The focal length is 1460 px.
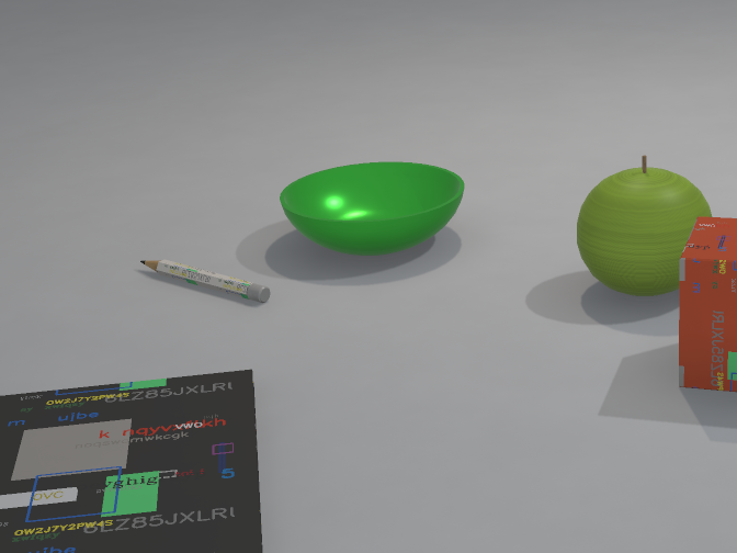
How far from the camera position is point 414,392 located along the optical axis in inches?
30.83

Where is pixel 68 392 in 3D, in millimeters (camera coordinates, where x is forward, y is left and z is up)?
(793, 164, -63)

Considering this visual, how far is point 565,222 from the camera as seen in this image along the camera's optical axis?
1010mm

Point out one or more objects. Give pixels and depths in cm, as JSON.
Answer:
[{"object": "pencil", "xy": [210, 280], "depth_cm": 93.6}, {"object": "bowl", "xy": [373, 201], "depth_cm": 104.0}]

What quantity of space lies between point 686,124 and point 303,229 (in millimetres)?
402

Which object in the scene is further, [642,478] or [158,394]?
[158,394]

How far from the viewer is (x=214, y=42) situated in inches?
64.19

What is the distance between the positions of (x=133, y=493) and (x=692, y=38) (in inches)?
38.19

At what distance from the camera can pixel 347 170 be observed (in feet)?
3.419

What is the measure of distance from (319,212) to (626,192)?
10.03 inches

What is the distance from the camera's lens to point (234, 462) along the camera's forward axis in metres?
0.706

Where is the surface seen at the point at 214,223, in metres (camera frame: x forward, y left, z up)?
(1.061, 0.112, 0.039)

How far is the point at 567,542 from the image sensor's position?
0.637 m

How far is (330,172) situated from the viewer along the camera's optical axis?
1.038 m

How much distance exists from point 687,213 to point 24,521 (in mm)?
412

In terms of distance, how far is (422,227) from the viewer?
94.6 cm
